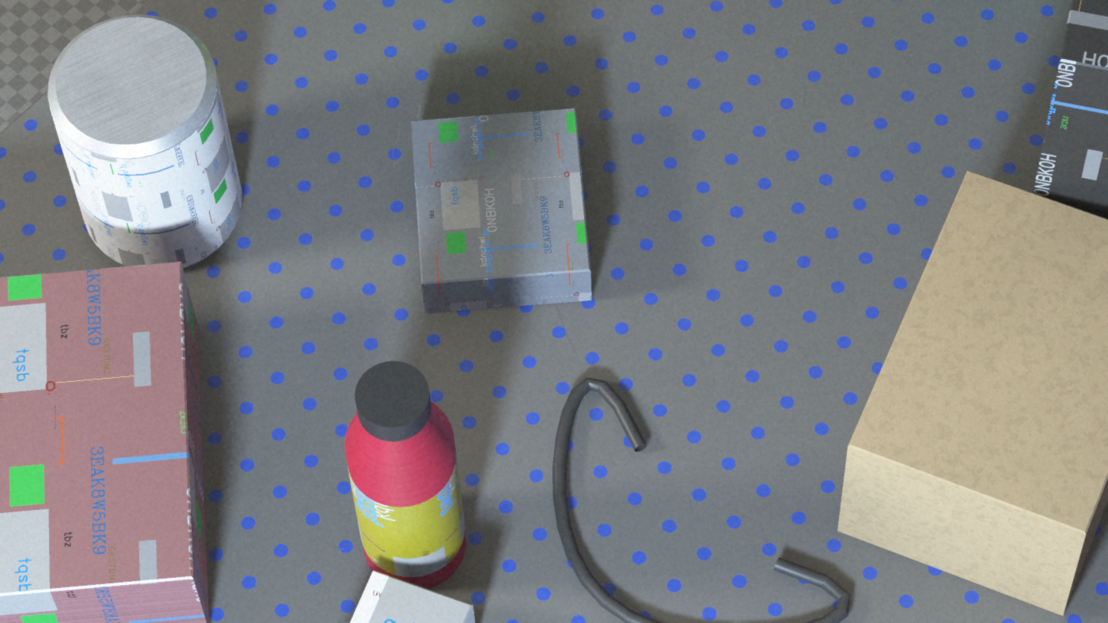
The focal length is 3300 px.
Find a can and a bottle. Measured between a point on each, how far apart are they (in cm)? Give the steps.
Can: at (146, 141), depth ≈ 142.5 cm
Bottle: at (404, 477), depth ≈ 134.6 cm
Difference in the image plane ≈ 18.2 cm
Depth difference = 142.5 − 134.6 = 7.9 cm
Total distance = √(difference in the image plane² + depth difference²) = √(18.2² + 7.9²) = 19.8 cm
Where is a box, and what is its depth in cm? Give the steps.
Pixel: (500, 210)
Edges: (493, 115), (508, 305)
Size in the image = √((508 − 493)² + (305 − 115)²) = 191 px
Physical size ≈ 9.1 cm
Distance = focal length × physical size ÷ size in the image = 3300 × 9.1 ÷ 191 = 157.2 cm
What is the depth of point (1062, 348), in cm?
139.2
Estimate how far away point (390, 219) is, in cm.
153.0
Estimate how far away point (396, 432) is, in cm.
132.1
